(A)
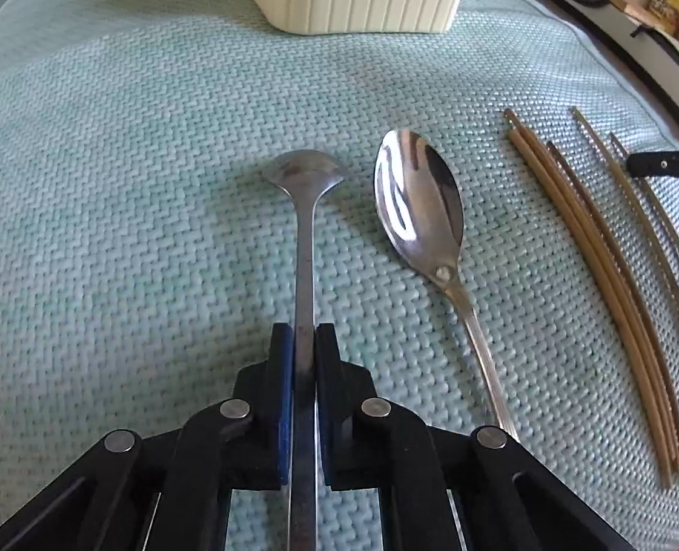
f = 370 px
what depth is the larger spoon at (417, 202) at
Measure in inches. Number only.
5.8

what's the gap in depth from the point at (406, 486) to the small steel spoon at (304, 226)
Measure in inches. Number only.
3.4

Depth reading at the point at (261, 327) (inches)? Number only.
5.2

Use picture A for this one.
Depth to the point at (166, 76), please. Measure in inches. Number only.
7.3

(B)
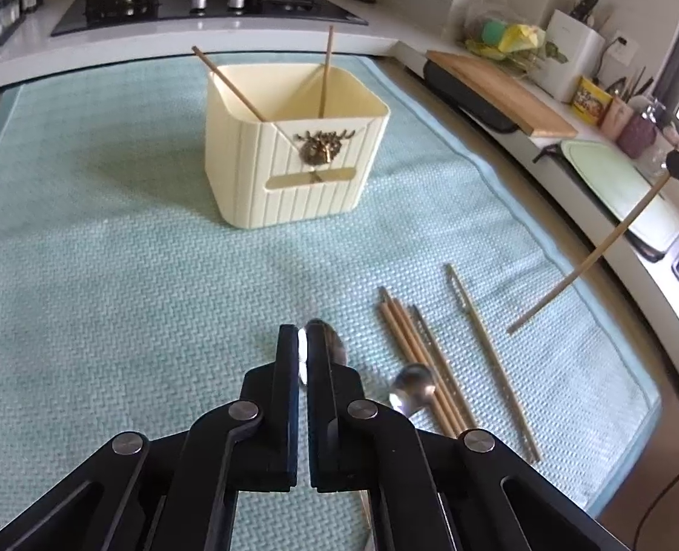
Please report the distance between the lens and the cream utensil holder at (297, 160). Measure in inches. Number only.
12.7

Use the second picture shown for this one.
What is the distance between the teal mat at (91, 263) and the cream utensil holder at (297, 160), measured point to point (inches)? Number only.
8.6

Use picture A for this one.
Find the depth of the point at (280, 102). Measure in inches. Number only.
7.3

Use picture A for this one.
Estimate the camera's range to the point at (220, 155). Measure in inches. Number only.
6.4

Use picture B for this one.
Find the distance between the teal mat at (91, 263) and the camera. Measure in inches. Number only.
11.6

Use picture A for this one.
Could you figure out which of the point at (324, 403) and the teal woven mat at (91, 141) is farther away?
teal woven mat at (91, 141)

